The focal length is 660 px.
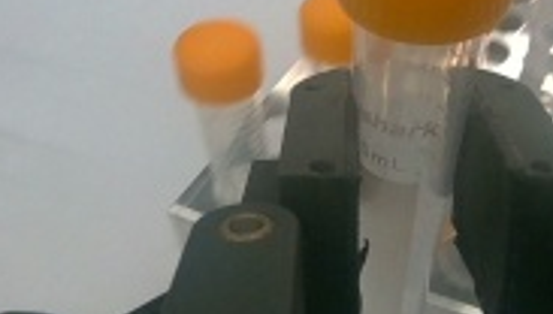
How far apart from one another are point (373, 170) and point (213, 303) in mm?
34

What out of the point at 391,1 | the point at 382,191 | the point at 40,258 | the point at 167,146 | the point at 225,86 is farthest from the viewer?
the point at 167,146

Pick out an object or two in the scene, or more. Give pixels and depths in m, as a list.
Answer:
- orange cap [424,13]: 0.062 m

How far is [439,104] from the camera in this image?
3.08 inches

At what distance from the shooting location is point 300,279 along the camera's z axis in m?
0.068

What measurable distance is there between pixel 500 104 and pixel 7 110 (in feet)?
1.051

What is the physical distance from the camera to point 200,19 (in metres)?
0.409

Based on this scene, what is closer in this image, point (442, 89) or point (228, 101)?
point (442, 89)

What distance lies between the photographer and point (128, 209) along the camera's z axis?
300 millimetres

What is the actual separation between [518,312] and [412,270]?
2.1cm

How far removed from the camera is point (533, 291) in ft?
0.252

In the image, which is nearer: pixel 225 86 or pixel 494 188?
pixel 494 188

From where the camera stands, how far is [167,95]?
0.357 m

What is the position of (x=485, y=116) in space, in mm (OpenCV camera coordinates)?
(27, -5, 83)

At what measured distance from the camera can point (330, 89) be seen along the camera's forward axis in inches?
3.60

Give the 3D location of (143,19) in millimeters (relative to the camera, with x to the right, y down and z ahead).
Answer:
(-80, -85, 413)

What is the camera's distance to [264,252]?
0.071m

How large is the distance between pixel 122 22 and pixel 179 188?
0.151m
